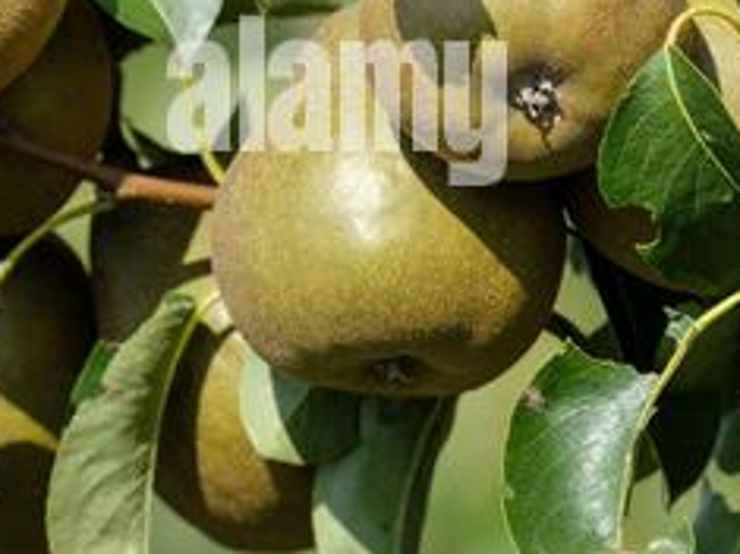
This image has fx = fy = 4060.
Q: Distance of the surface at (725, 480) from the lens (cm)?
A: Its depth is about 88.8 centimetres.
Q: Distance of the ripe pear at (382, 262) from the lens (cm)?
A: Its depth is about 78.6 centimetres.
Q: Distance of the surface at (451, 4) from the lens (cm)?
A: Its depth is about 76.2 centimetres.
